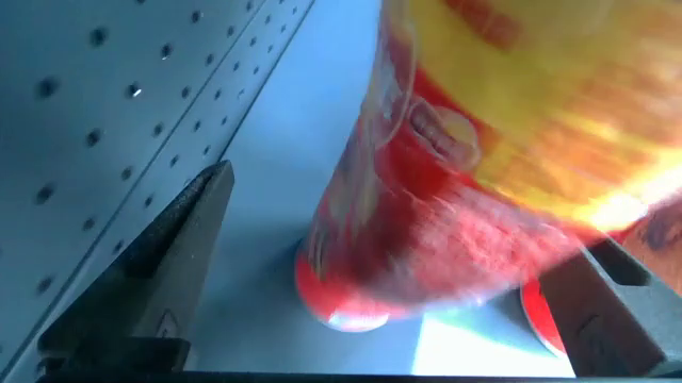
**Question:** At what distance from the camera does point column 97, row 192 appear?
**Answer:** 13.0 centimeters

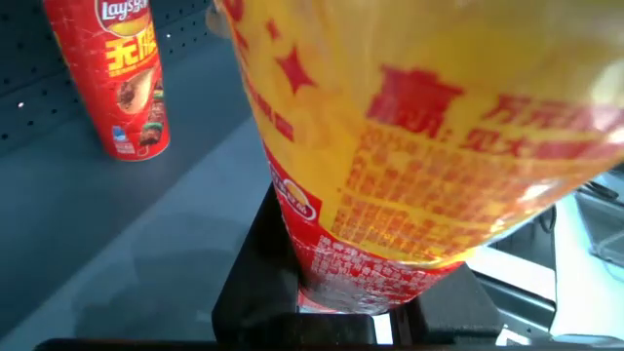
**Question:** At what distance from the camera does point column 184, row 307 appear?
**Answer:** 22.9 centimeters

